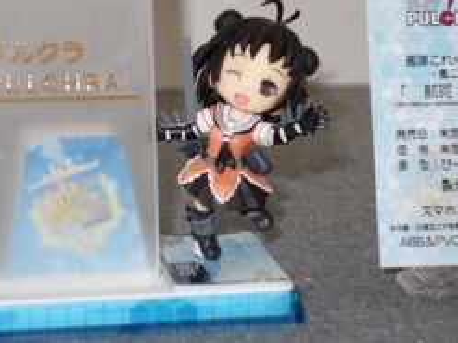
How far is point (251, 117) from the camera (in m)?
0.535
